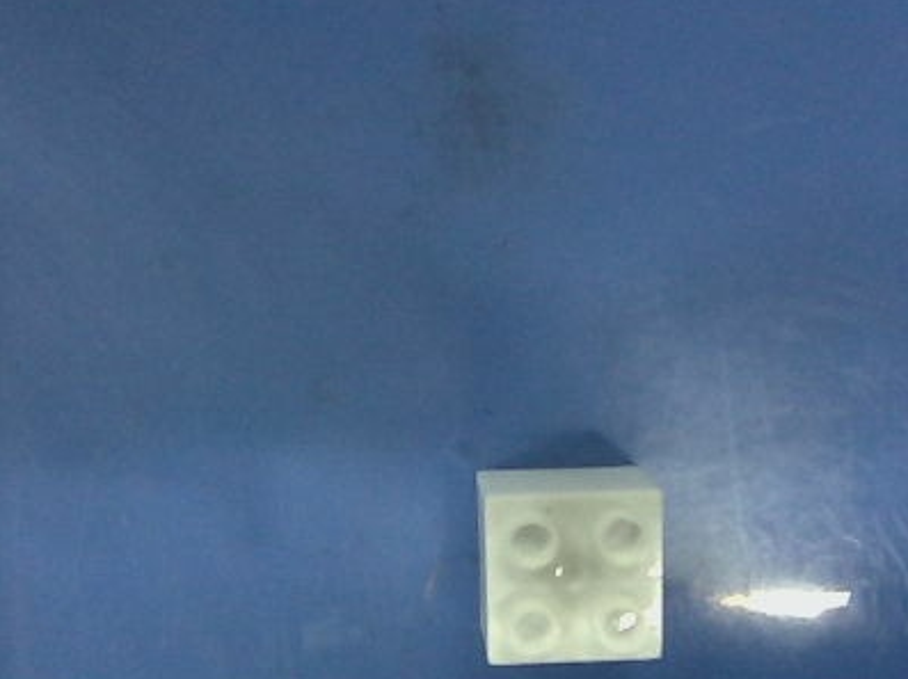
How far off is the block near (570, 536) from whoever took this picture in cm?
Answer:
The distance between the lens and the block near (570, 536) is 18.9 cm.
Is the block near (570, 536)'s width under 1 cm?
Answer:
no
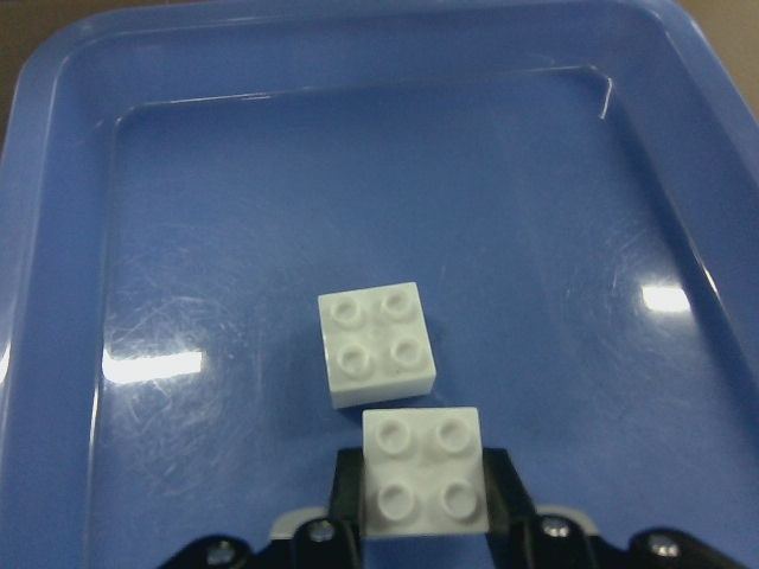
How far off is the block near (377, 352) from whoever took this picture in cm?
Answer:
The distance between the lens and the block near (377, 352) is 16.5 cm.
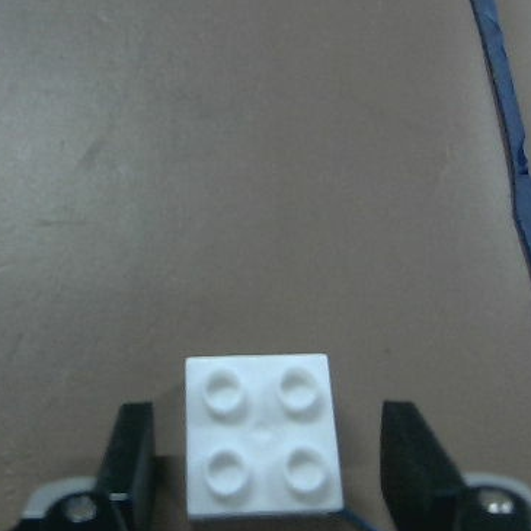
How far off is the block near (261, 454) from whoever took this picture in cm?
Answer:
The distance between the lens and the block near (261, 454) is 13.7 cm.
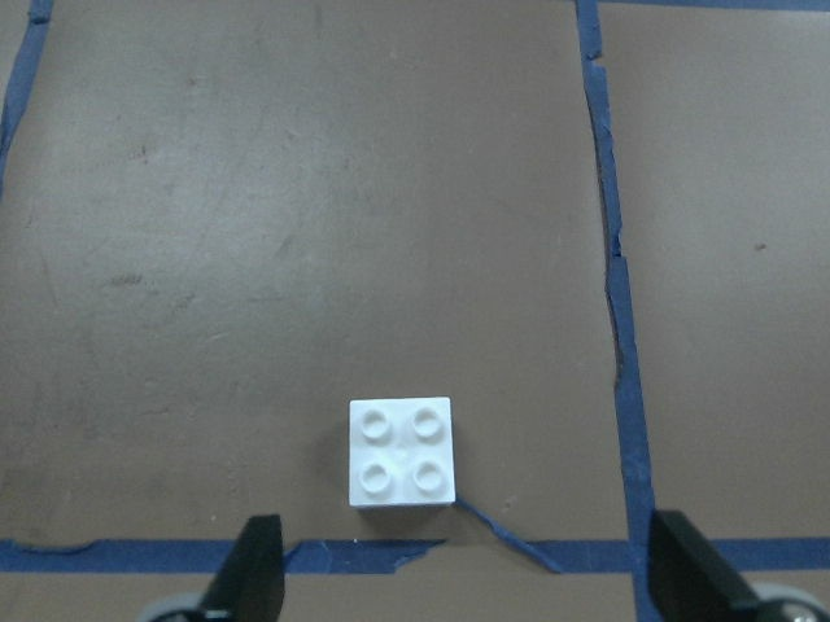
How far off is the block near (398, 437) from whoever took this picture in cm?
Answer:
The distance between the lens and the block near (398, 437) is 18.2 cm.
